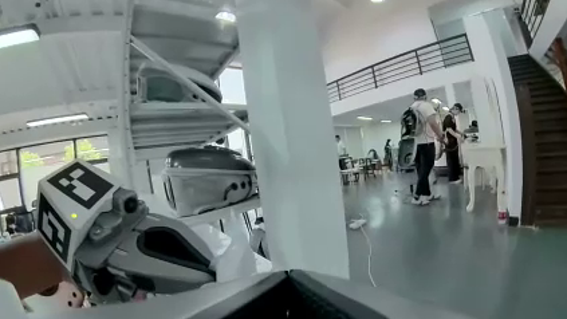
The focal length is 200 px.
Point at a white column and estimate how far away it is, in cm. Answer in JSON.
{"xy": [278, 35], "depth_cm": 62.1}
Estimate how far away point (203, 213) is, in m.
0.735
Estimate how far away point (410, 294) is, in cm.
102.8
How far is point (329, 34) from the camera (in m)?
6.637
